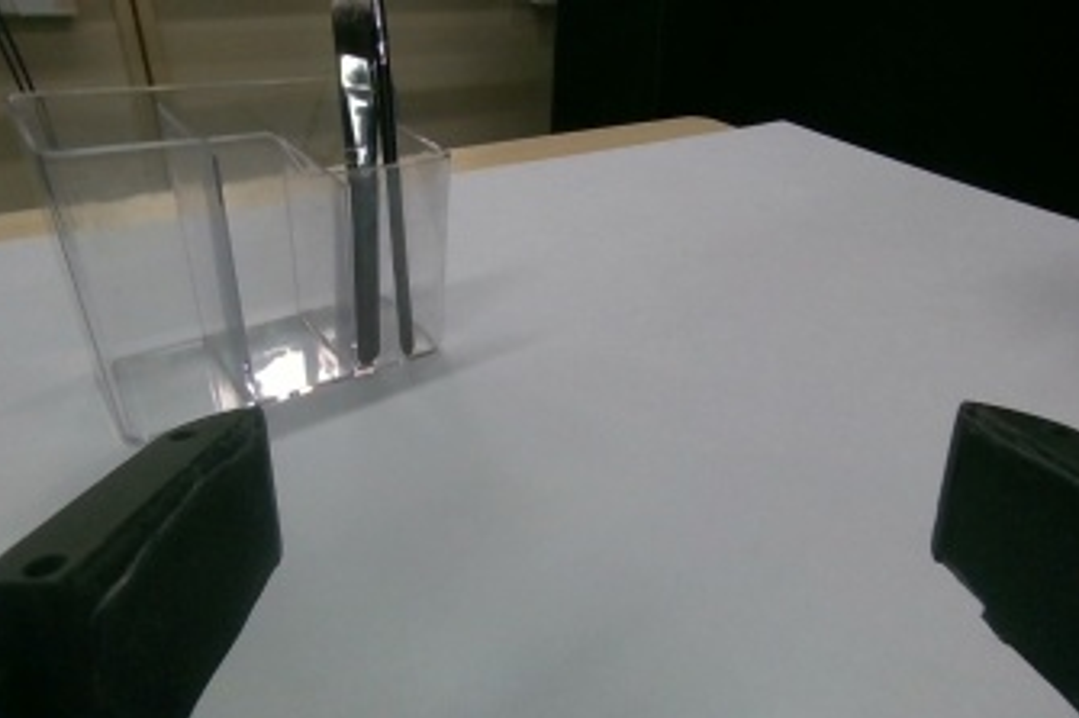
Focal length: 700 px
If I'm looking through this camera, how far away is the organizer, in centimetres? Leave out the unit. 20
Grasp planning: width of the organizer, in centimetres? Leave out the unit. 13
